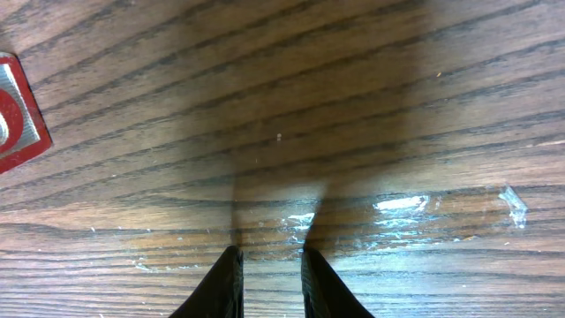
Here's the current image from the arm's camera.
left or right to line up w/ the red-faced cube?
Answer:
Left.
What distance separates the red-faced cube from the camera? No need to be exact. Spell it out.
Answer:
Eight centimetres.
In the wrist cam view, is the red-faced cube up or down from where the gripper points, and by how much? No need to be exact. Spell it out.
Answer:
Up by four centimetres.
